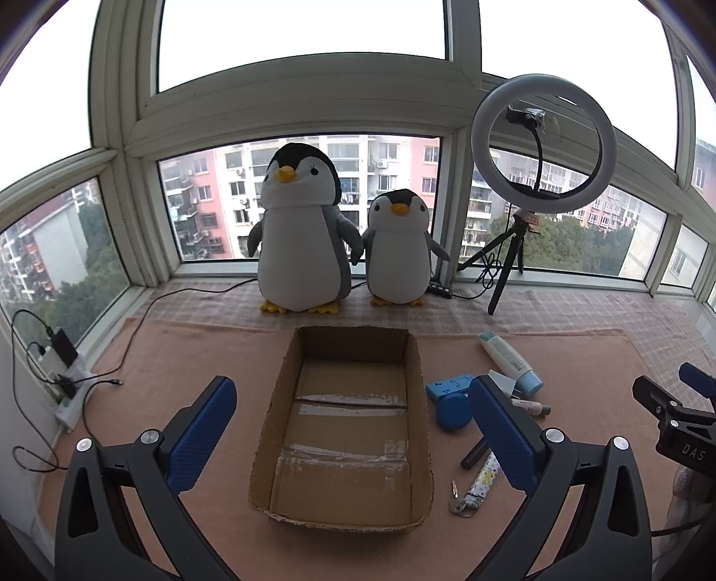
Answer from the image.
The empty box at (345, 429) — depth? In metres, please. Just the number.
0.314
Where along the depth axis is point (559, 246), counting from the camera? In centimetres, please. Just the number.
56.1
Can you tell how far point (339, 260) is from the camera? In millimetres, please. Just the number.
484
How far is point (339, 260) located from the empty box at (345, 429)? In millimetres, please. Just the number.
286
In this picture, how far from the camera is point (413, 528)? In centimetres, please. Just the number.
17.5
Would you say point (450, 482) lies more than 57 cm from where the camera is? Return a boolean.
false
